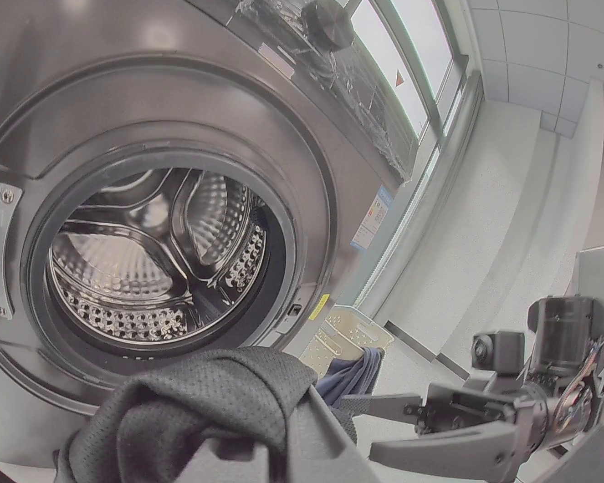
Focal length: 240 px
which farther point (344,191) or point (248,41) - point (344,191)
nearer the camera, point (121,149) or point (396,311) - point (121,149)
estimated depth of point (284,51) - 19 cm
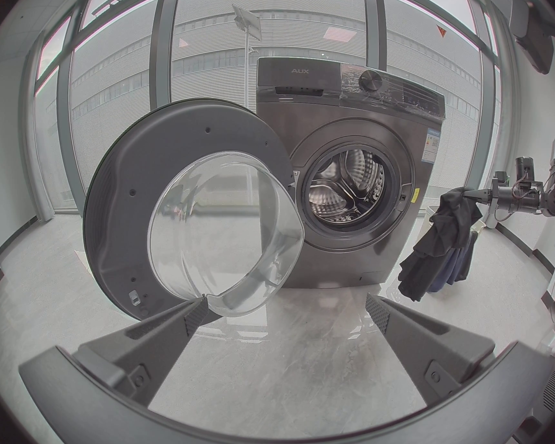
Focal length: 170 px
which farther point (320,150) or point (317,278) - point (317,278)
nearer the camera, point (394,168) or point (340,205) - point (394,168)
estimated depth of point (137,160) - 15 cm
